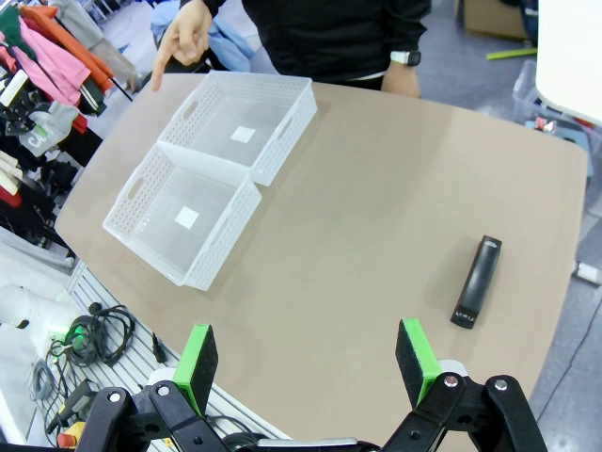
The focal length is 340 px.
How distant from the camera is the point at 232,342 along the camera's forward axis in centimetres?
50.9

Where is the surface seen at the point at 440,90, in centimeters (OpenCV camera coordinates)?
(78.5, -80.4, 170.7)

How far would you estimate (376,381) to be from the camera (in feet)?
1.358

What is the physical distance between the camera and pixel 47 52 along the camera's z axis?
1.275 metres

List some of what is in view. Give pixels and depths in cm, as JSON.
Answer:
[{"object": "stapler", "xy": [475, 282], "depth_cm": 37.5}]

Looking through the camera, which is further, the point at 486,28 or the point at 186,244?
the point at 486,28

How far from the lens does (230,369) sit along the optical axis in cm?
49.1

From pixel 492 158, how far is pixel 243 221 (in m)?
0.429

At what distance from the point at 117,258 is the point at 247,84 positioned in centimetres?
47.8

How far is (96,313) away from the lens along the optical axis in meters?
0.791

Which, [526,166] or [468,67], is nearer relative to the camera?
[526,166]

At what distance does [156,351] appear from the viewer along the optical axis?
0.690 m

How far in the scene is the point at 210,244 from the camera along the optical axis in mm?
515

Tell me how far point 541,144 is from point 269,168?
47.4cm

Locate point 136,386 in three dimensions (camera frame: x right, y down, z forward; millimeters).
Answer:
(-390, 362, 689)

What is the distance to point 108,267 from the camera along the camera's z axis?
68.4 cm

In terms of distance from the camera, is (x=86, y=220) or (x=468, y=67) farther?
(x=468, y=67)

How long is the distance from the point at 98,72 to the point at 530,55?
2.606m
